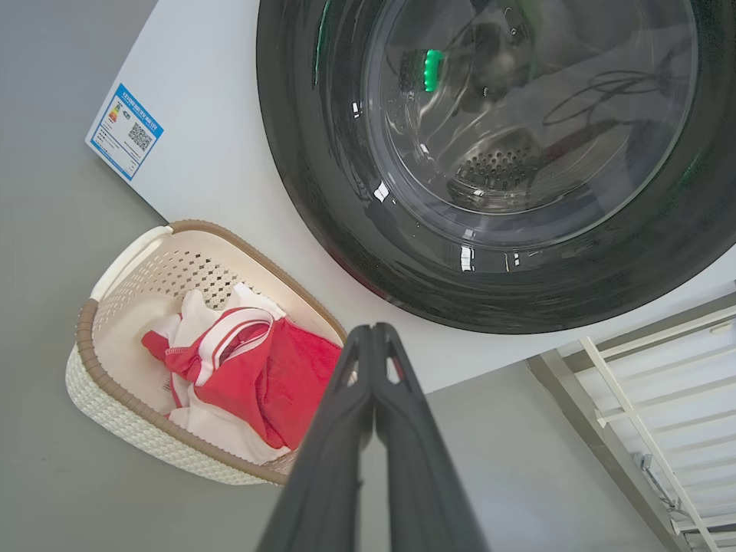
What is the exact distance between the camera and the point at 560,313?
1.263 feet

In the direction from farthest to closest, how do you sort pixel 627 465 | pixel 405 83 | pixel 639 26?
pixel 627 465 > pixel 405 83 > pixel 639 26

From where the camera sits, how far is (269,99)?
343 millimetres

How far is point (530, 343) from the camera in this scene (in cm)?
47.3

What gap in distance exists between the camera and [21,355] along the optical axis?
35.5cm

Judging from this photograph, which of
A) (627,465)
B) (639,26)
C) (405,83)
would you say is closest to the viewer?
(639,26)

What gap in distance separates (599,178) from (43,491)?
22.70 inches

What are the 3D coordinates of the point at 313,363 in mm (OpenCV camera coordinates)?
(-65, 105, 455)

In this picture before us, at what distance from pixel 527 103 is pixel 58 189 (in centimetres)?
52.7

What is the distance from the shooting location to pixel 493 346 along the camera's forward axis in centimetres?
49.0

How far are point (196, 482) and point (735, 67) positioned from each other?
625mm

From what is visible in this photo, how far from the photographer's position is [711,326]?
1.130m

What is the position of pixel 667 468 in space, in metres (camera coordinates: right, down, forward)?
(1.163, 0.752, 1.380)

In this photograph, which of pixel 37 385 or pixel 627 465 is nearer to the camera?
pixel 37 385

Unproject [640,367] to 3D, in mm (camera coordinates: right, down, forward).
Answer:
(970, 328, 1280)

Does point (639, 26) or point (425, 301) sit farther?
point (425, 301)

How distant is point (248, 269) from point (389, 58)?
0.283 meters

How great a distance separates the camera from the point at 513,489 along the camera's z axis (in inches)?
35.05

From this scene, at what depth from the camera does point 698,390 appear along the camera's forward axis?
3.973ft

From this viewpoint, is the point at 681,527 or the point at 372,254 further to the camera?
the point at 681,527

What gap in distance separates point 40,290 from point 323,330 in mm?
306

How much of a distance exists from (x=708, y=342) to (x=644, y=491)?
26.29 inches

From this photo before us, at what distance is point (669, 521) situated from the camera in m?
1.451
